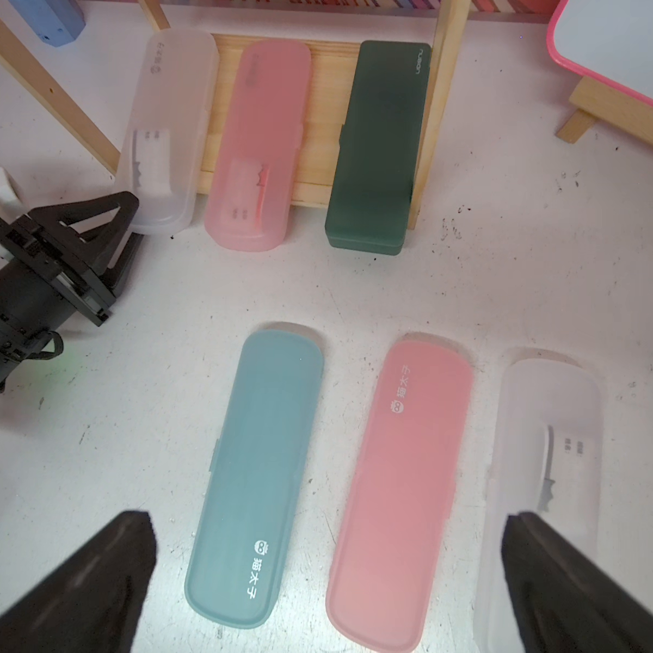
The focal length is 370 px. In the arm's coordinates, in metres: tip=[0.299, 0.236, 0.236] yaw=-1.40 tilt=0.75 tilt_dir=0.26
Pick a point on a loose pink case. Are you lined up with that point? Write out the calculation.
Loose pink case: at (401, 486)
Spot straight below the gripper: (356, 471)
Gap right in the picture ≈ 0.036 m
Gap up in the picture ≈ -0.009 m
Picture right, in the arm's axes = (cos(yaw), sin(yaw)) = (cos(-1.40), sin(-1.40)) = (0.170, -0.985)
Picture up, in the arm's axes = (-sin(yaw), cos(yaw)) = (0.985, 0.170)
Move = gap right × picture right + gap up × picture up = 0.036 × (0.170, -0.985) + (-0.009) × (0.985, 0.170) = (-0.003, -0.037) m
Goal = tip + move = (0.299, 0.236) + (-0.003, -0.037) = (0.296, 0.199) m
Length of the move = √((-0.003)² + (-0.037)²) = 0.037 m
Lined up (within 0.02 m)? 0.037 ≥ 0.02, so no
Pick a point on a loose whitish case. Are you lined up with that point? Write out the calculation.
Loose whitish case: at (547, 453)
Spot straight below the gripper: (356, 471)
Gap right in the picture ≈ 0.152 m
Gap up in the picture ≈ 0.014 m
Picture right, in the arm's axes = (cos(yaw), sin(yaw)) = (cos(-1.40), sin(-1.40)) = (0.170, -0.985)
Picture up, in the arm's axes = (-sin(yaw), cos(yaw)) = (0.985, 0.170)
Move = gap right × picture right + gap up × picture up = 0.152 × (0.170, -0.985) + 0.014 × (0.985, 0.170) = (0.040, -0.147) m
Goal = tip + move = (0.299, 0.236) + (0.040, -0.147) = (0.339, 0.089) m
Length of the move = √(0.040² + (-0.147)²) = 0.152 m
Lined up (within 0.02 m)? 0.152 ≥ 0.02, so no
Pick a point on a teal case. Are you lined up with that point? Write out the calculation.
Teal case: at (258, 475)
Spot straight below the gripper: (356, 471)
Gap right in the picture ≈ -0.079 m
Gap up in the picture ≈ -0.003 m
Picture right, in the arm's axes = (cos(yaw), sin(yaw)) = (cos(-1.40), sin(-1.40)) = (0.170, -0.985)
Picture up, in the arm's axes = (-sin(yaw), cos(yaw)) = (0.985, 0.170)
Move = gap right × picture right + gap up × picture up = -0.079 × (0.170, -0.985) + (-0.003) × (0.985, 0.170) = (-0.016, 0.077) m
Goal = tip + move = (0.299, 0.236) + (-0.016, 0.077) = (0.283, 0.313) m
Length of the move = √((-0.016)² + 0.077²) = 0.079 m
Lined up (within 0.02 m)? 0.079 ≥ 0.02, so no
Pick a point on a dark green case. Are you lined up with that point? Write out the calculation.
Dark green case: at (375, 147)
Spot straight below the gripper: (356, 471)
Gap right in the picture ≈ 0.021 m
Gap up in the picture ≈ 0.257 m
Picture right, in the arm's axes = (cos(yaw), sin(yaw)) = (cos(-1.40), sin(-1.40)) = (0.170, -0.985)
Picture up, in the arm's axes = (-sin(yaw), cos(yaw)) = (0.985, 0.170)
Move = gap right × picture right + gap up × picture up = 0.021 × (0.170, -0.985) + 0.257 × (0.985, 0.170) = (0.257, 0.023) m
Goal = tip + move = (0.299, 0.236) + (0.257, 0.023) = (0.556, 0.259) m
Length of the move = √(0.257² + 0.023²) = 0.258 m
Lined up (within 0.02 m)? 0.258 ≥ 0.02, so no
